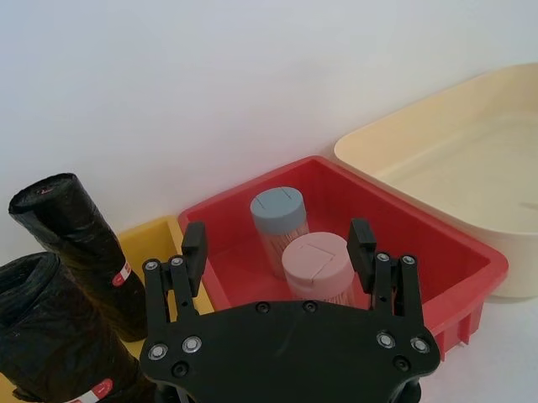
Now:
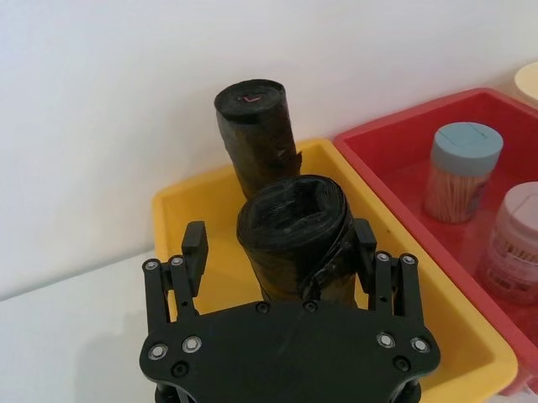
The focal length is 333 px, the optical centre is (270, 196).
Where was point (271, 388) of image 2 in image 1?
on the gripper
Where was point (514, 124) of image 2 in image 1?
[336, 183]
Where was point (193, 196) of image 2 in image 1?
hidden
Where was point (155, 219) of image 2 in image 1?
out of view
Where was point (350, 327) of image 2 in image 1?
on the gripper
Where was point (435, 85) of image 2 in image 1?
[278, 157]
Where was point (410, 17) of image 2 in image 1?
[235, 107]
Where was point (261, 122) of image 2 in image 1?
[44, 211]
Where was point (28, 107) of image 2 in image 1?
out of view
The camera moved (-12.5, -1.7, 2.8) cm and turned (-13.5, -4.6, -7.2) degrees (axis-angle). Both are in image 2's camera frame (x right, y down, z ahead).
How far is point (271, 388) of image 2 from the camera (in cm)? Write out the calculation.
Match in image 1: it moves with the camera, so can't triangulate
Depth by eye: about 9.1 cm
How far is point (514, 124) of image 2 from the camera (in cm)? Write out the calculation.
Match in image 1: (336, 183)
Lens distortion: small
Corrected for the turn = (336, 183) rotated by (13.5, 4.6, 7.2) degrees = (374, 112)
Parallax in x = 374 - 514 = -140 px
Pixels from centre = 374 - 270 = 104 px
Depth = (focal length * move right - pixels from centre * move ahead) / parallax = (333 * (-12.5) - 104 * 2.8) / (-140) = (-4162.5 - 291.2) / (-140) = -4453.7 / (-140) = 31.8 cm
